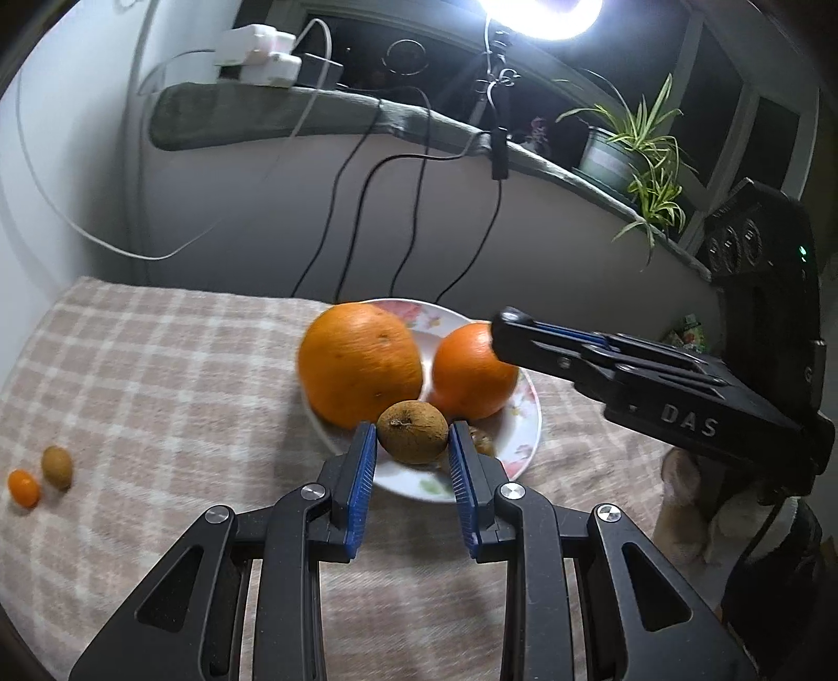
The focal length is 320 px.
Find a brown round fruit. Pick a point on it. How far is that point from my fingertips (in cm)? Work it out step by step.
Where the fingertips would meet: pixel (412, 432), depth ≈ 13.1 cm
Brown round fruit: pixel (411, 429), depth ≈ 11.4 cm
Ahead = object depth − fingertip depth = 11.4 − 13.1 = -1.7 cm
Right of the fingertips ≈ 0.0 cm
Down from the fingertips ≈ -0.6 cm
Total distance = √(ahead² + right² + down²) = √((-1.7)² + 0.0² + (-0.6)²) = 1.8 cm
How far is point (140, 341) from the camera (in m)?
0.195
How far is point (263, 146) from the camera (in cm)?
29.2
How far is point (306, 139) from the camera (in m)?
0.300
